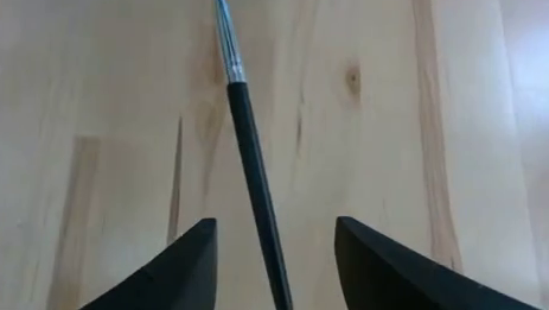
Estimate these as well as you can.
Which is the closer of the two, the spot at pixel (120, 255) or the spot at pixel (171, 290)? The spot at pixel (171, 290)
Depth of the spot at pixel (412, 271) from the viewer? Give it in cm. ~7.4 centimeters
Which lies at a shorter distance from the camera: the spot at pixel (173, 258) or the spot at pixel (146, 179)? The spot at pixel (173, 258)
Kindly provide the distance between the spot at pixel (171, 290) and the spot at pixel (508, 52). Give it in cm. ~23.4 centimeters
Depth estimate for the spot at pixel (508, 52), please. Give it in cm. ~22.6 centimeters
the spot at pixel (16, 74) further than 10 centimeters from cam Yes
